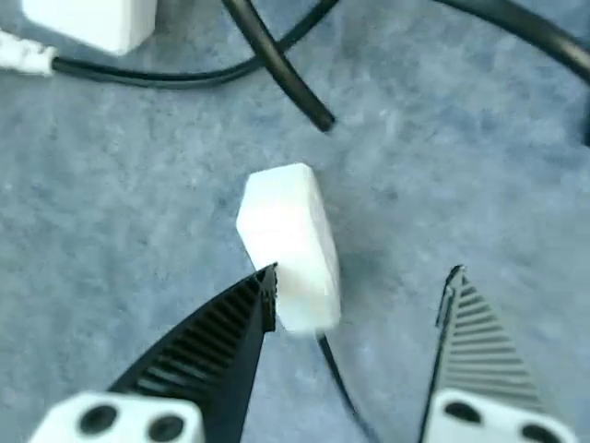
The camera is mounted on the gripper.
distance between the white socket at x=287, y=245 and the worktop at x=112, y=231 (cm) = 8.2
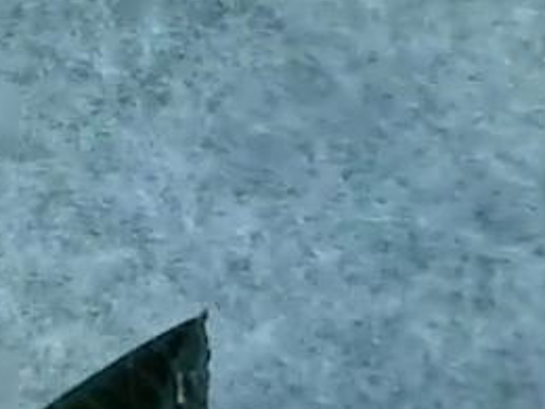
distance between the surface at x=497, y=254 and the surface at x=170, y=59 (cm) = 6.6
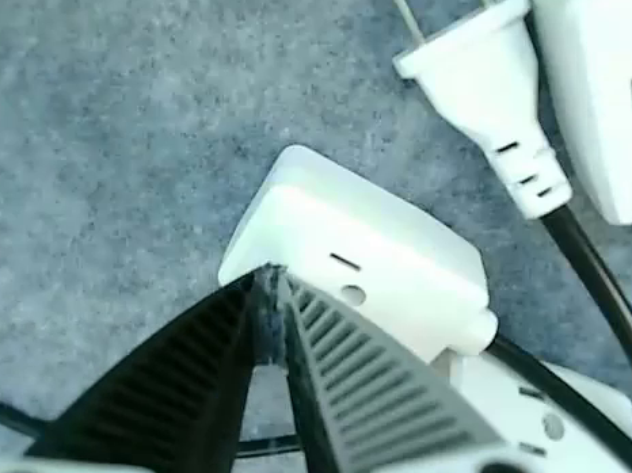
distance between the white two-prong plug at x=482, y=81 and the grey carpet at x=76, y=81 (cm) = 7.4
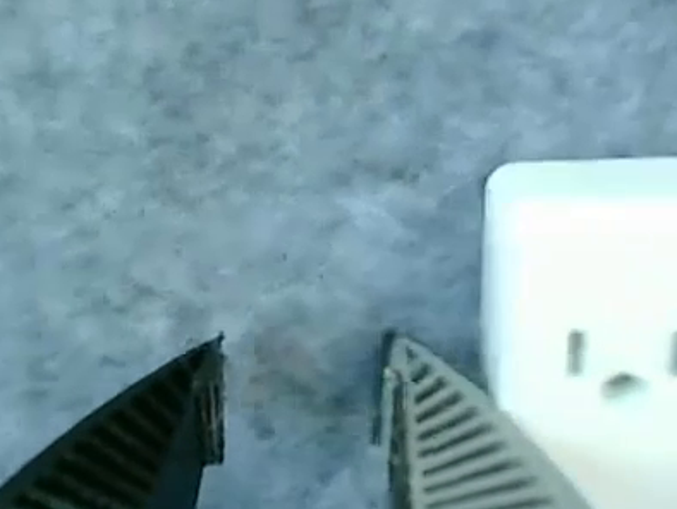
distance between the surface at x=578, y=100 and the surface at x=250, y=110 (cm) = 4.7
